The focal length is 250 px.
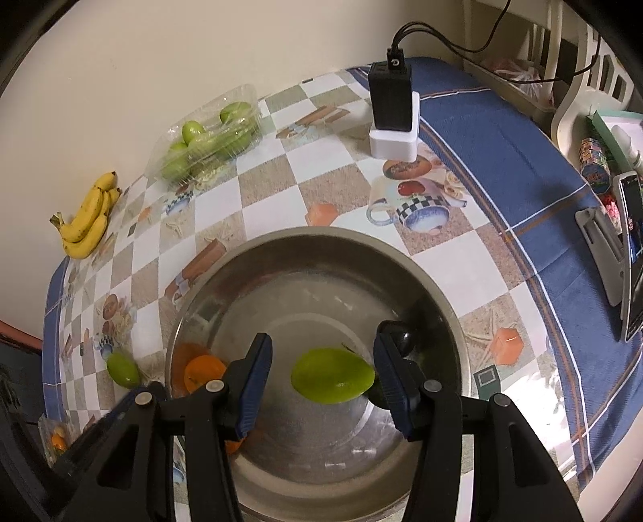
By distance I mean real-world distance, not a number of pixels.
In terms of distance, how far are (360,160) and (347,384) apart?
0.708 feet

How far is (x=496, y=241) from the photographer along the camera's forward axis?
0.174 meters

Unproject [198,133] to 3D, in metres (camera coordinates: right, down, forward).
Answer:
(-0.196, -0.231, 0.313)

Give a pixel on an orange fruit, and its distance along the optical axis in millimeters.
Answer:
(201, 372), 167 millimeters

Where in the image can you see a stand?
(604, 259)

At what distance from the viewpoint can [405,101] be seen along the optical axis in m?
0.169

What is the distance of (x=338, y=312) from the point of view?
0.622 feet

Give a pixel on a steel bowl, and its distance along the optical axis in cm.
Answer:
(442, 304), 14.1 cm

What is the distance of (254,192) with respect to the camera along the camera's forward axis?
0.261 meters

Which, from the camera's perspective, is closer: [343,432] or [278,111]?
[343,432]

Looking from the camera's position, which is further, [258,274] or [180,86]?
[180,86]

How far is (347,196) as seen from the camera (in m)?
0.227

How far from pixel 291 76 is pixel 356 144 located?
0.235 meters

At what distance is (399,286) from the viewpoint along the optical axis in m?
0.166

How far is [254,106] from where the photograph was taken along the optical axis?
253 mm

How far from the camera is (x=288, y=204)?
241mm

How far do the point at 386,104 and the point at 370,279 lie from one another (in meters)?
0.160

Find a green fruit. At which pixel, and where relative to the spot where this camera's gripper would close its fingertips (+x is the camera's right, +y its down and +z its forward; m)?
(332, 376), offset (0.006, 0.025, 0.014)

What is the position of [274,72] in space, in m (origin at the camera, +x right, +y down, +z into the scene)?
(-0.079, -0.355, 0.313)

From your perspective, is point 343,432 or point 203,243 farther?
point 203,243

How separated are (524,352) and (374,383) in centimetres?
12.5
